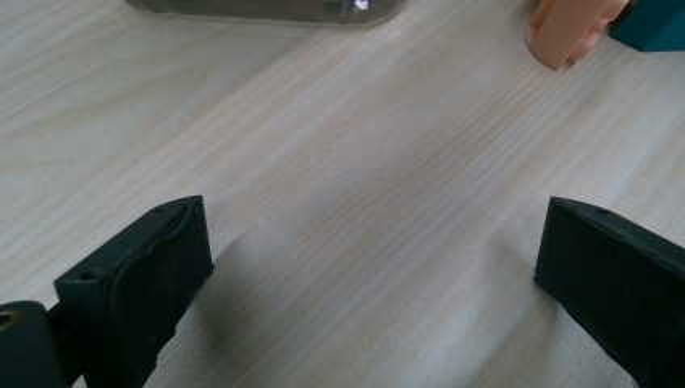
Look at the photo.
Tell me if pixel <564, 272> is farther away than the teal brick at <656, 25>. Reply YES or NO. NO.
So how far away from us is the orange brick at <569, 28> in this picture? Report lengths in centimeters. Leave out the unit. 12.2
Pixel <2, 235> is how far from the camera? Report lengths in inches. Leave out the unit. 4.1
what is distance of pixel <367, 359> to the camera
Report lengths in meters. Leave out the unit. 0.090
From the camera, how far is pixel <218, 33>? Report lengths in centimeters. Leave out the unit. 14.1
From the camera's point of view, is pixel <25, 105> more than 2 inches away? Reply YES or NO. YES.
